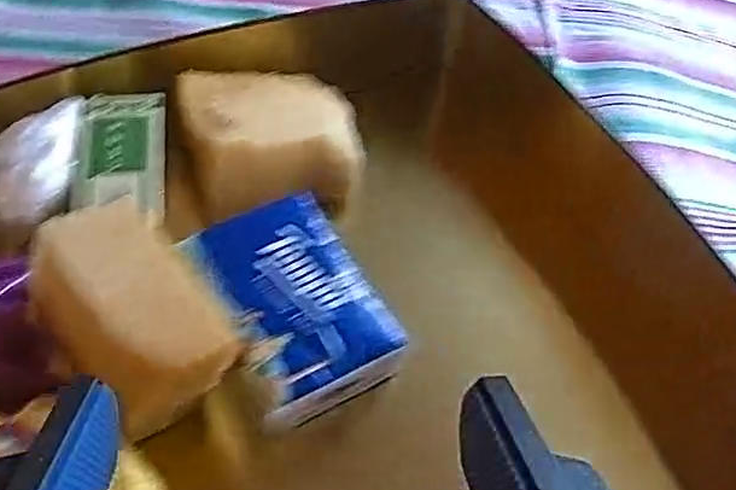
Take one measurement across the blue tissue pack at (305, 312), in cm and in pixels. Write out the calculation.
Physical size ≈ 7.3 cm
Edges: (256, 208), (347, 400)
Apparent size = √((347 - 256)² + (400 - 208)²) = 212 px
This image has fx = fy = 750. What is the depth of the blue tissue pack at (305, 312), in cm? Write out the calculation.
Distance = focal length · physical size / apparent size = 750 · 7.3 / 212 = 25.8 cm
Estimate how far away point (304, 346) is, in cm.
23.2
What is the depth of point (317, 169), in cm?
28.7
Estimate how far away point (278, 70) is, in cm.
33.0
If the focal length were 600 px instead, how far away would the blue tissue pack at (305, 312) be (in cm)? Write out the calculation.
Distance = focal length · physical size / apparent size = 600 · 7.3 / 212 = 20.7 cm
